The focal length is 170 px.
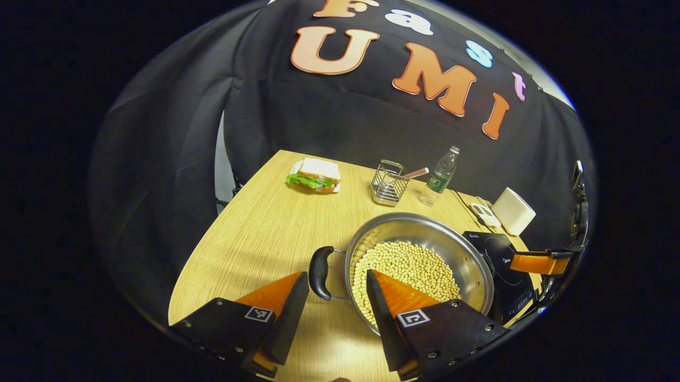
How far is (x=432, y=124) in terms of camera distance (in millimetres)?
592

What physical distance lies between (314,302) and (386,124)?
689 millimetres

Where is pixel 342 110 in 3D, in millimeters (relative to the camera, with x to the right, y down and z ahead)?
(12, -372, 596)

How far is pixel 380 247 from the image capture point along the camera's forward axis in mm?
290

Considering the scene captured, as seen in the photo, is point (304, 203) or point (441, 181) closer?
point (304, 203)

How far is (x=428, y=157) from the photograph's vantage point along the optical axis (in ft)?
2.27

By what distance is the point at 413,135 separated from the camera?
0.64 metres

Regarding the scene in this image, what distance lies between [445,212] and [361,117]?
510 mm

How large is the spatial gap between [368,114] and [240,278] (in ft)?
2.27

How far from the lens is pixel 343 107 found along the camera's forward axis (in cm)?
58.7

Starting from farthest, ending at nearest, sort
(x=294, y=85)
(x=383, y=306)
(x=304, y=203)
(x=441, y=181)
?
(x=294, y=85) → (x=441, y=181) → (x=304, y=203) → (x=383, y=306)

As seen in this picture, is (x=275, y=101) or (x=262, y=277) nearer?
(x=262, y=277)

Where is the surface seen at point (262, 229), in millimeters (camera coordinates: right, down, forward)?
(-138, 73, 274)

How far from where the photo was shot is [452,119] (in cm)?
55.8

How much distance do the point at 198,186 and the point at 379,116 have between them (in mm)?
763

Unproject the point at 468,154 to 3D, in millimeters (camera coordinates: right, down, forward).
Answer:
(637, -220, 646)

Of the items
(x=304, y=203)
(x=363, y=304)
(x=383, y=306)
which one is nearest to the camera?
(x=383, y=306)

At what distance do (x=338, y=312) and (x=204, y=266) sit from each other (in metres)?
0.21

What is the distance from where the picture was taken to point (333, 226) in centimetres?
33.5

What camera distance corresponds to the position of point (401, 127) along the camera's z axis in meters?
0.62

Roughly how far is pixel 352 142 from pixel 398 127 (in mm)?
210

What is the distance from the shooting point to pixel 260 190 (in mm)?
367

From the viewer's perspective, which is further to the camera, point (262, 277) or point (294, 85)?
point (294, 85)
